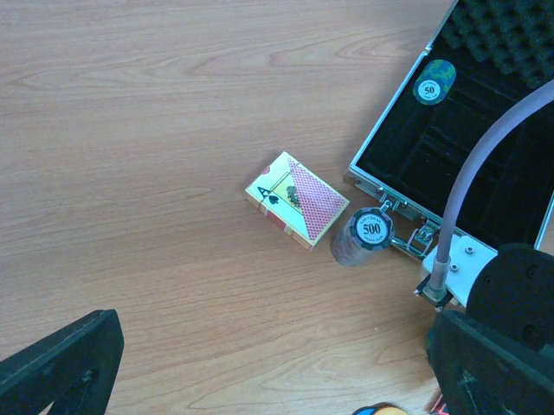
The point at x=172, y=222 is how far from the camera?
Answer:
about 13.8 in
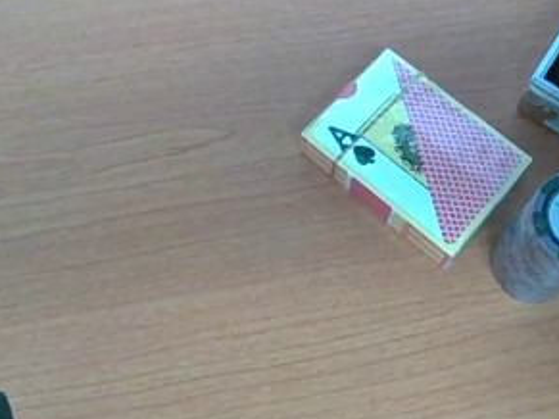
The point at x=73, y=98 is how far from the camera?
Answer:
about 15.1 in
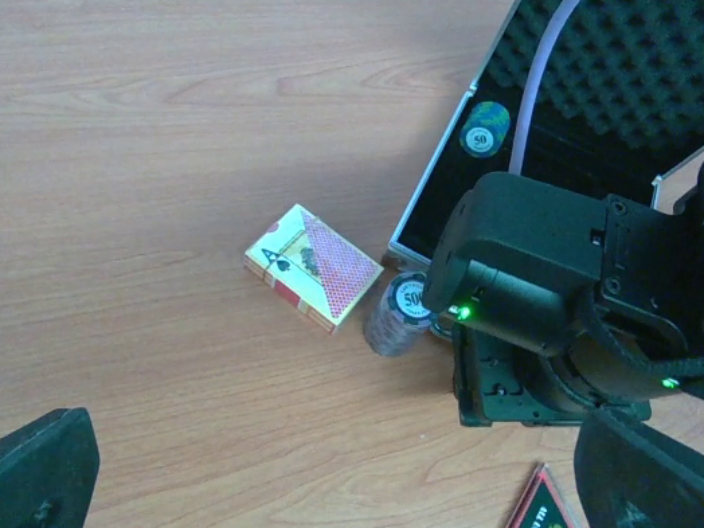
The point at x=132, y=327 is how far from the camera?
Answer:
about 14.8 in
